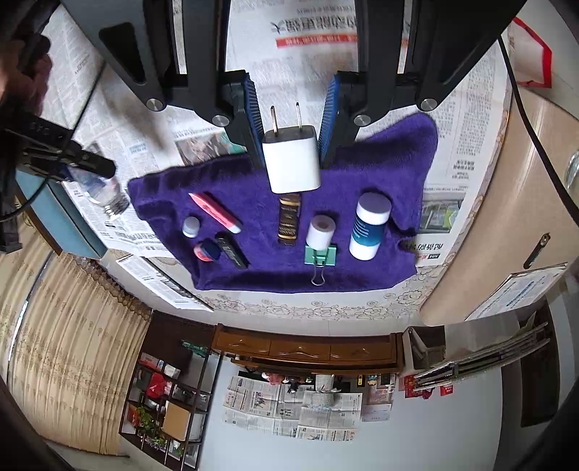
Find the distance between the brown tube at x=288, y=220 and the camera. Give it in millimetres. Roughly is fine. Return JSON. {"estimate_mm": 257}
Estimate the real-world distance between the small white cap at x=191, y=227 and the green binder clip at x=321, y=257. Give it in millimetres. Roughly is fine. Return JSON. {"estimate_mm": 179}
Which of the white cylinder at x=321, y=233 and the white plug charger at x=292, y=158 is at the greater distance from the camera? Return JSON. {"estimate": "white cylinder"}
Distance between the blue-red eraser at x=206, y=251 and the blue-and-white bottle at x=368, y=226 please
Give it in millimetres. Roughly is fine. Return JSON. {"estimate_mm": 229}
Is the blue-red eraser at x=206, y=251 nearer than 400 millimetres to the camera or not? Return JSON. {"estimate": true}
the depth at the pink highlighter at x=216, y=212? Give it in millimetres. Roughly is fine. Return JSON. {"estimate_mm": 261}
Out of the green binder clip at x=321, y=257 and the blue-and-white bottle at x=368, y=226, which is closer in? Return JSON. {"estimate": "blue-and-white bottle"}
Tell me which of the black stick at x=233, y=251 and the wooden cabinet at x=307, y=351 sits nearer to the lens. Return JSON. {"estimate": "black stick"}
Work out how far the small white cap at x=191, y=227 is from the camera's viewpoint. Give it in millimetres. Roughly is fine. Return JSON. {"estimate_mm": 280}
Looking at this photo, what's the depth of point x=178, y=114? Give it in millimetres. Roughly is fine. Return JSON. {"estimate_mm": 191}
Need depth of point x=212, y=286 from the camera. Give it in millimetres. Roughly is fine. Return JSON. {"estimate_mm": 365}
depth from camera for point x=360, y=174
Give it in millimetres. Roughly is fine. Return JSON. {"estimate_mm": 178}
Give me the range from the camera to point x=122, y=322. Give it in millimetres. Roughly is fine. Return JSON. {"estimate_mm": 1806}
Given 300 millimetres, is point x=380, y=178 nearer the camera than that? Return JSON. {"estimate": true}
